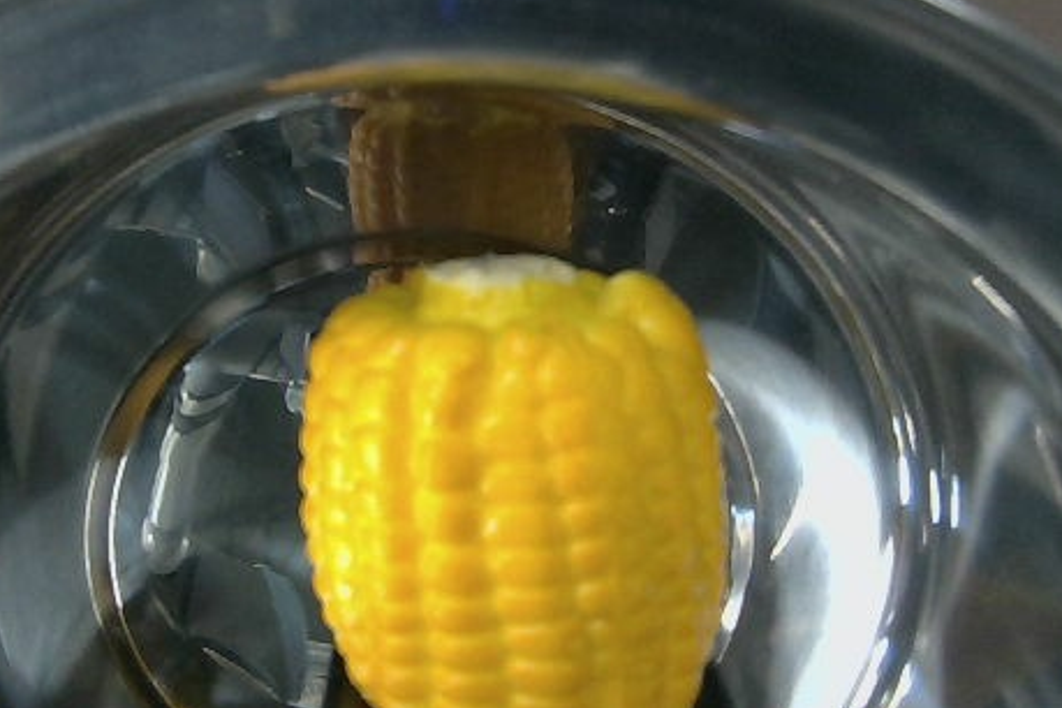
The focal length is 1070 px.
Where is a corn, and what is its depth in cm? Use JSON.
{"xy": [512, 510], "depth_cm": 11.0}
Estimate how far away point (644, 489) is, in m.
0.113
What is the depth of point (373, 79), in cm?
11.4
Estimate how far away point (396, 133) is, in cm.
16.7
